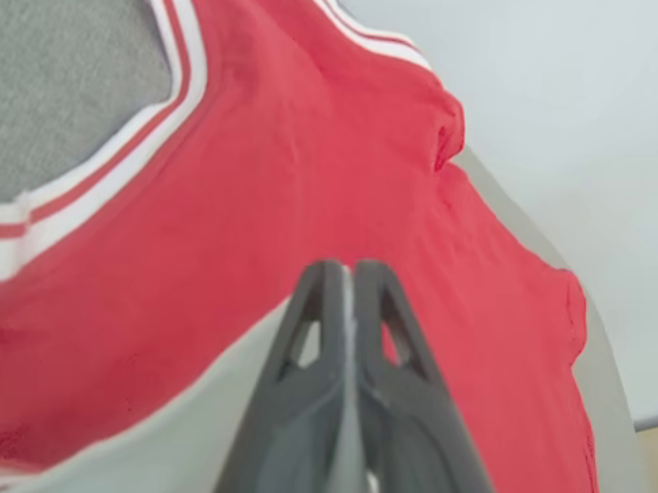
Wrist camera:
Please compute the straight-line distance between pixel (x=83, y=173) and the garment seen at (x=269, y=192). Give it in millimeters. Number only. 70
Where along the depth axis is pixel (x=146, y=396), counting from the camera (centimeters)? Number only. 18.5
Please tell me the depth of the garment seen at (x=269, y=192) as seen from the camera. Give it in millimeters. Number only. 249
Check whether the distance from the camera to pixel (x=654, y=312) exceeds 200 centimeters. nope
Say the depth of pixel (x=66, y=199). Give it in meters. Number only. 0.194
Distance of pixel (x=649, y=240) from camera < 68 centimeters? nope
